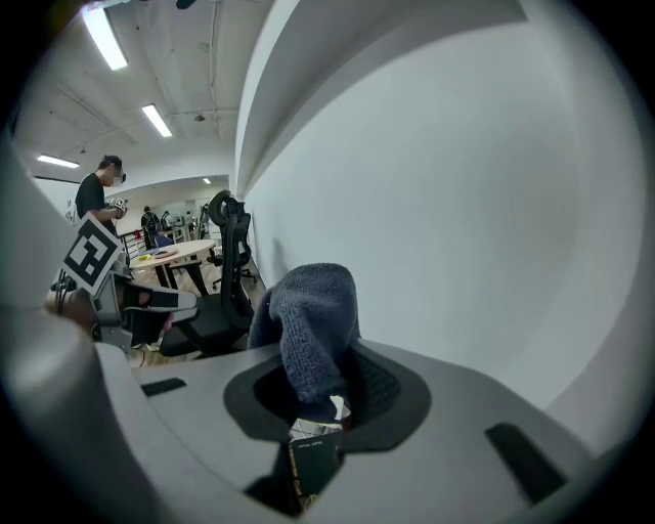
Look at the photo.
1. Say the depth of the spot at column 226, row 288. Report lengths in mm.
Roughly 666 mm from the viewpoint.
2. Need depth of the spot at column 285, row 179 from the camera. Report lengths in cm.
64.8 cm or so.
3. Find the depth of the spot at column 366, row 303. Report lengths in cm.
Looks like 34.8 cm.
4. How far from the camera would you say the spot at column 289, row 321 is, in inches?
It's roughly 3.1 in from the lens.
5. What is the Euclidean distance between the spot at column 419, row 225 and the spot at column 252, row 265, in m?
They're about 2.947 m apart.
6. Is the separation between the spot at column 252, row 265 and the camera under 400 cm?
yes
